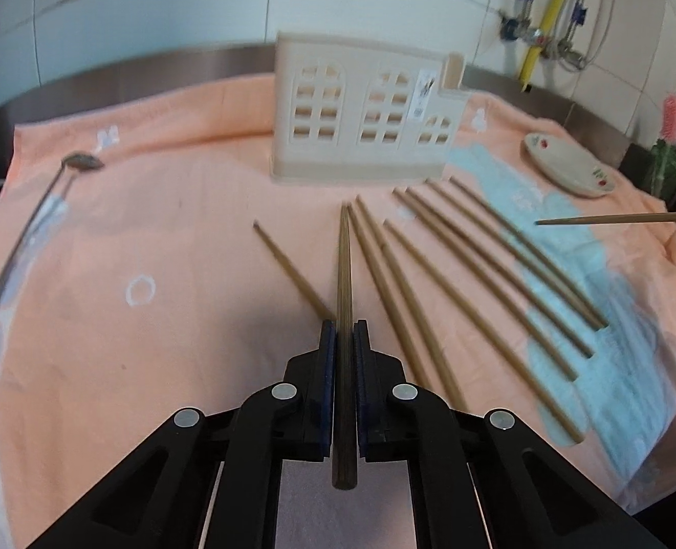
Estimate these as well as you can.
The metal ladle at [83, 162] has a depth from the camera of 9.3 inches.
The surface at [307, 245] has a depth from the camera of 9.4 inches.
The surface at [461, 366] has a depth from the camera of 7.3 inches.
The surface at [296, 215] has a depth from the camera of 10.3 inches.
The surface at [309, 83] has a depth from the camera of 8.7 inches.
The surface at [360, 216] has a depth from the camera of 10.7 inches.
